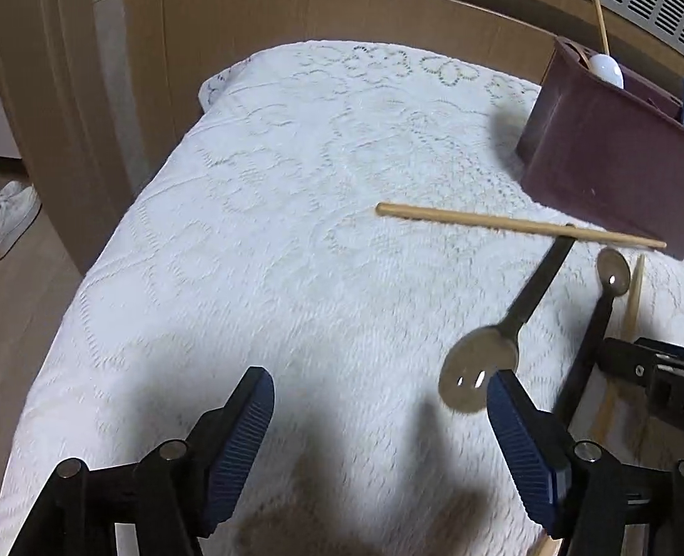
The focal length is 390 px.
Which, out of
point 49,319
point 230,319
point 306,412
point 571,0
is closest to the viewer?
point 306,412

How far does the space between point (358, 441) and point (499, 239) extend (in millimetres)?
148

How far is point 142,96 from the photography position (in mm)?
443

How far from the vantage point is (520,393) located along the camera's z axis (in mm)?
97

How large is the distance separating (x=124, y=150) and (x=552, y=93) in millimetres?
519

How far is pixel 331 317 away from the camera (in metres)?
0.18

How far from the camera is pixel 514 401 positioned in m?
0.09

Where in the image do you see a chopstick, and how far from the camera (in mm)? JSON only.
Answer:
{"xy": [520, 225], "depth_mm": 224}

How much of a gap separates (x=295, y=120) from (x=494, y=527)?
0.921 feet

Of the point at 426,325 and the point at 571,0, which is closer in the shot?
the point at 426,325

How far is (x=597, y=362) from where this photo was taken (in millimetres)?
175

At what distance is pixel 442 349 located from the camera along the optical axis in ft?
0.57

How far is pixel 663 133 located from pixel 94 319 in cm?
34.6

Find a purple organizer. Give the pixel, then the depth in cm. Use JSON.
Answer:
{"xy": [627, 160], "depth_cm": 19.6}

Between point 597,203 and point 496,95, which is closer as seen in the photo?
point 597,203

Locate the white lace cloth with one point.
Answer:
(283,255)

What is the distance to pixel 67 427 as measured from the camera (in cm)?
12.9

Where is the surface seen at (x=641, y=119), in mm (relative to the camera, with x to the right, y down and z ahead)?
(184, -99, 171)

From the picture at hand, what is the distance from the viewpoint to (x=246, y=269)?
0.19 m

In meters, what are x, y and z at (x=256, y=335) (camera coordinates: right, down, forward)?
(-0.039, 0.026, 0.168)
